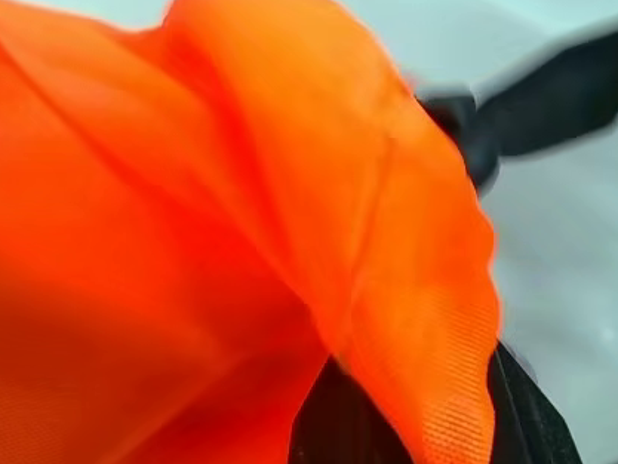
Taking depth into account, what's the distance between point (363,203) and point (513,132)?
Close to 9.0 cm.
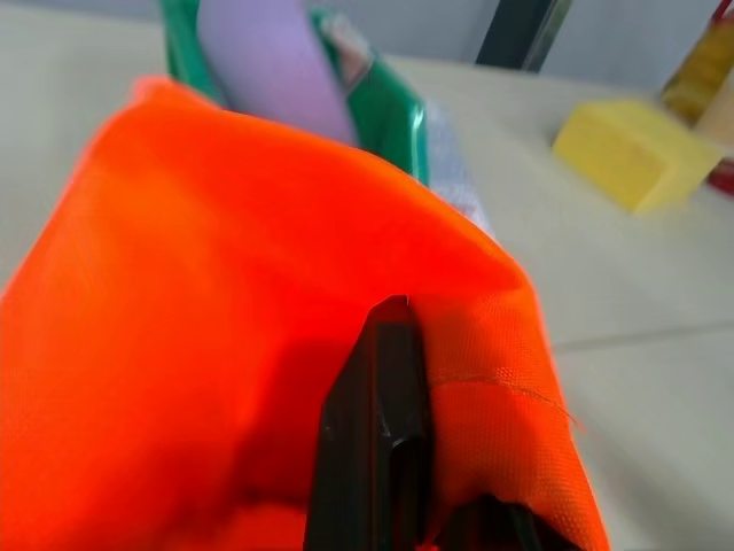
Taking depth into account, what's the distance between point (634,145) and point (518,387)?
Close to 40.2 cm.
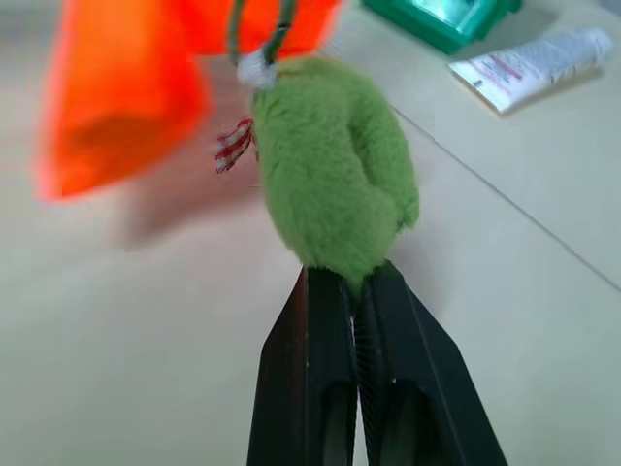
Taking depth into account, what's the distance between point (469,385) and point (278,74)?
Close to 7.4 cm.
